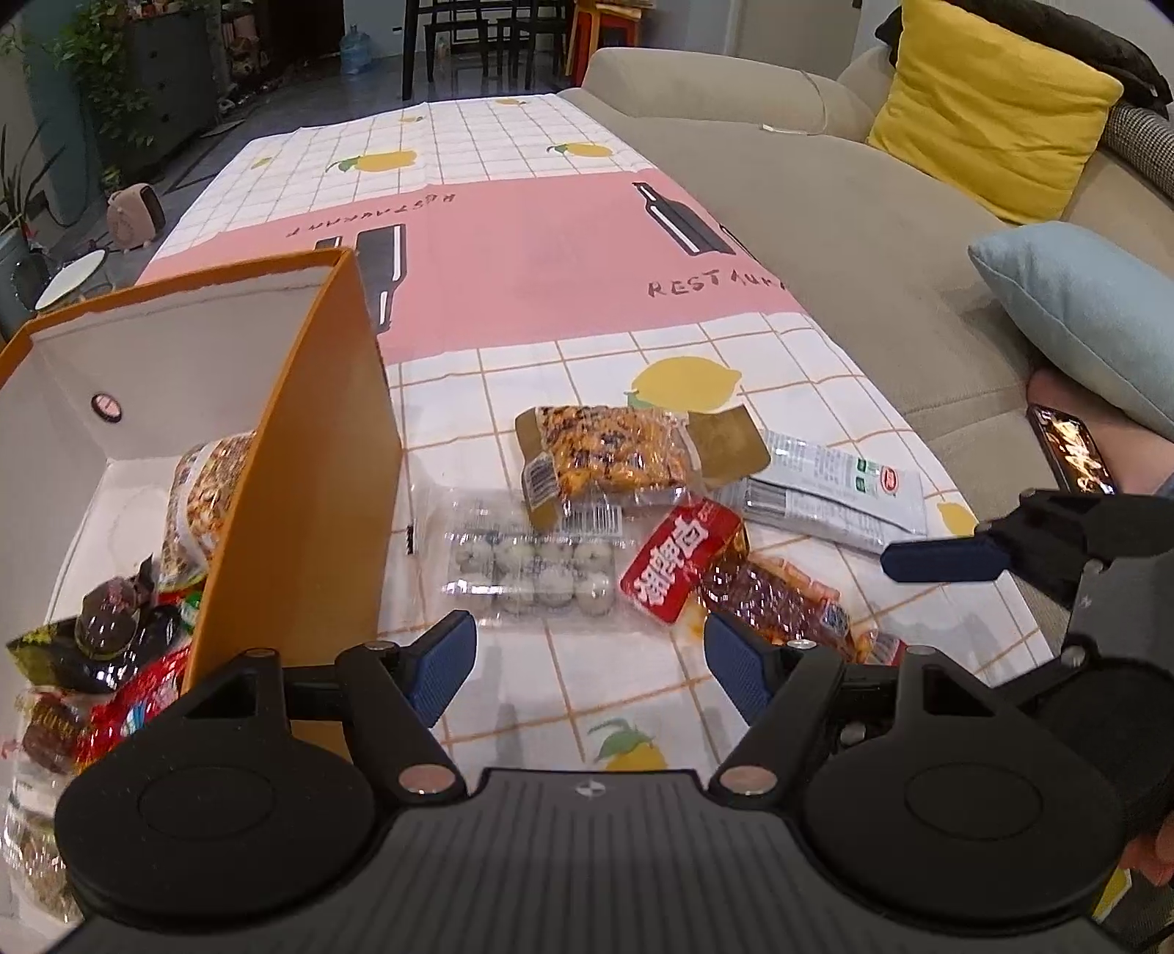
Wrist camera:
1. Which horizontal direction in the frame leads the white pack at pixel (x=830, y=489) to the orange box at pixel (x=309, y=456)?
left
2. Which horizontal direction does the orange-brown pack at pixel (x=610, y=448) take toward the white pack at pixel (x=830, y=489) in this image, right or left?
right
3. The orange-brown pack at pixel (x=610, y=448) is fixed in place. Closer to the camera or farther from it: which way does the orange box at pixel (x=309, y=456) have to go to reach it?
farther
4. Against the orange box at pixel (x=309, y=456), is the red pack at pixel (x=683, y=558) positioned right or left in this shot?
right
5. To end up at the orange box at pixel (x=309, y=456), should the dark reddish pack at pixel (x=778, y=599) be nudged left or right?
left
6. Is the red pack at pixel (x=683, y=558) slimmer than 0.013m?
No.
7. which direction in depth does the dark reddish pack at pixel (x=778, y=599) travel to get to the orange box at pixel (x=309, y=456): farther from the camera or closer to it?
closer
